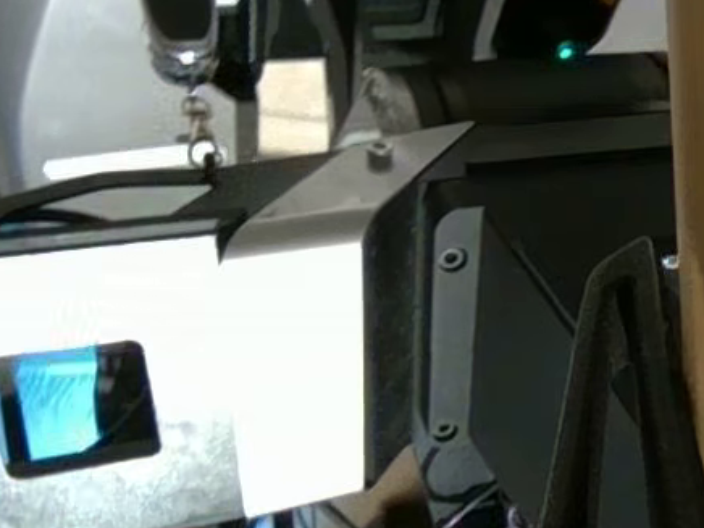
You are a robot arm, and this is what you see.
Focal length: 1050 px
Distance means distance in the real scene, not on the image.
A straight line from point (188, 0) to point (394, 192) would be 11.4 centimetres long.
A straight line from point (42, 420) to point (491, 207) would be 18.0 centimetres long.
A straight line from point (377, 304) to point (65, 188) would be 11.5 centimetres long.
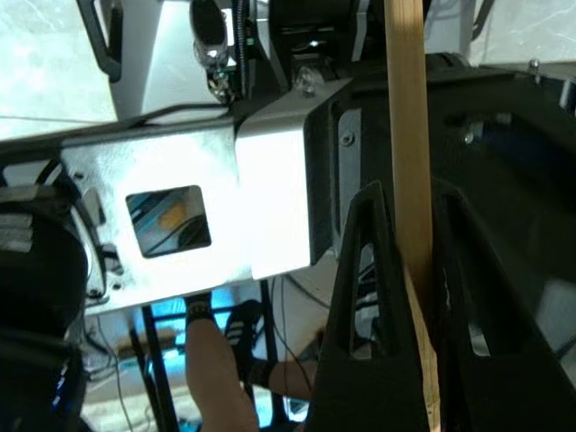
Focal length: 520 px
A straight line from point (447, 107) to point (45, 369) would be 31.6 centimetres long.
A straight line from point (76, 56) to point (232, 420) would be 77.9 centimetres long.
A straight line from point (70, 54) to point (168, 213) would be 63.0 centimetres long.
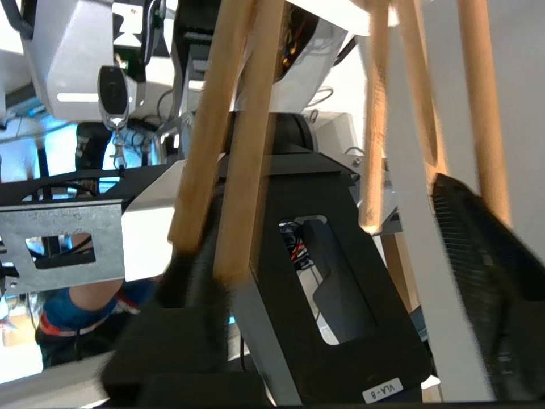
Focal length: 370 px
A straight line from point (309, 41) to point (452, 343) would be 60.7 centimetres long.
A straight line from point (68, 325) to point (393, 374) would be 115.2 centimetres long.
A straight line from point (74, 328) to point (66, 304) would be 9.4 centimetres long.
